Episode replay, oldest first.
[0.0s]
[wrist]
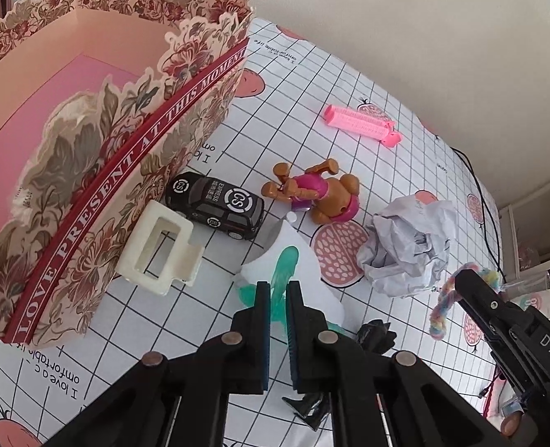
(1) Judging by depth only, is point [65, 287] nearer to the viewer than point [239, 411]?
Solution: yes
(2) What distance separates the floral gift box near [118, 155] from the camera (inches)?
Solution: 3.5 inches
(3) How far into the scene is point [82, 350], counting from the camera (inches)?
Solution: 4.7 inches
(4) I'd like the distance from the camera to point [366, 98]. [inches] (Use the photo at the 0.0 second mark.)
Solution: 13.1 inches
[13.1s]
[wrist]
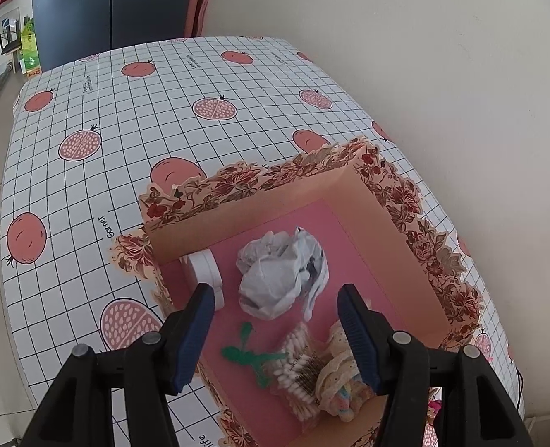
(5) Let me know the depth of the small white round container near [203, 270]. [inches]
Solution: 6.3 inches
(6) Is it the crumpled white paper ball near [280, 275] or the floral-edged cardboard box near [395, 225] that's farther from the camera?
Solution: the floral-edged cardboard box
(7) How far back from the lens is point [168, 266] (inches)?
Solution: 9.1 inches
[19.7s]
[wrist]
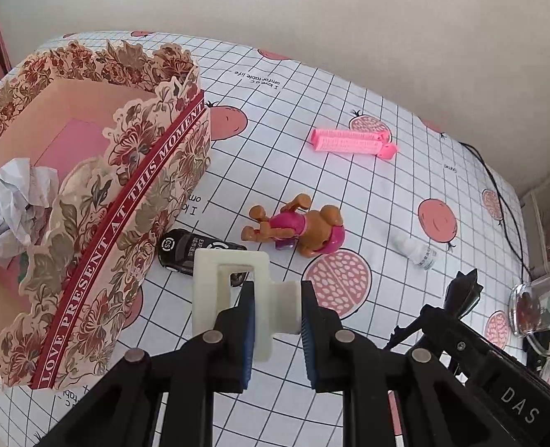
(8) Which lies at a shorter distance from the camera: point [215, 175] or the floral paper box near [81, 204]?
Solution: the floral paper box near [81, 204]
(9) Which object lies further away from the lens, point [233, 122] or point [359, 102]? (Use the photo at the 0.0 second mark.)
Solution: point [359, 102]
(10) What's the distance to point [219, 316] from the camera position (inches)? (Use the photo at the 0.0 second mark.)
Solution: 6.5 inches
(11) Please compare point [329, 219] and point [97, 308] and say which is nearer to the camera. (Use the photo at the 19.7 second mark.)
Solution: point [97, 308]
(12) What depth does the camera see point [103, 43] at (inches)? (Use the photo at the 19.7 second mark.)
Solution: 13.1 inches
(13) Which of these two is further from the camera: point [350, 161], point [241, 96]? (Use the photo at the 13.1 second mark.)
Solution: point [241, 96]
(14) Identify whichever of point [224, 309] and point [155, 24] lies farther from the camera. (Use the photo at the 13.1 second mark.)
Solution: point [155, 24]
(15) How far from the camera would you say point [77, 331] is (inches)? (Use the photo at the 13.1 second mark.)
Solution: 6.8 inches
